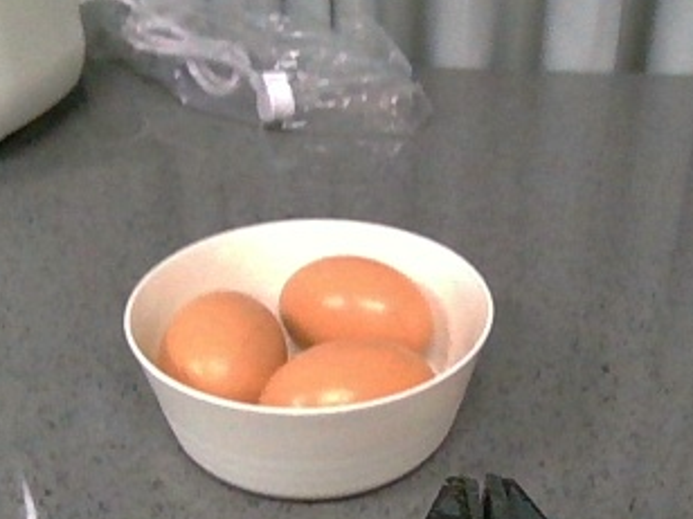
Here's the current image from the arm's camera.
Guess how far point (x=457, y=329) is from the lens. Report lengths in millimetres.
=> 312 millimetres.
how far between point (x=318, y=230) and point (x=561, y=7)
Report lengths in millimetres.
=> 439 millimetres.
Could you figure out which of point (x=561, y=7) and point (x=284, y=266) is farther away?
=> Point (x=561, y=7).
Depth to point (x=633, y=79), please. Report lengths in millimetres.
=> 692 millimetres.
am i right that point (x=318, y=230) is further from camera than point (x=354, y=151)
Answer yes or no.
=> No.
I want to know how far point (x=284, y=266) is from point (x=633, y=79). Report lengths in millimetres.
=> 450 millimetres.
What's the distance to point (x=176, y=183) from the camera position in millimetres?
=> 514 millimetres.
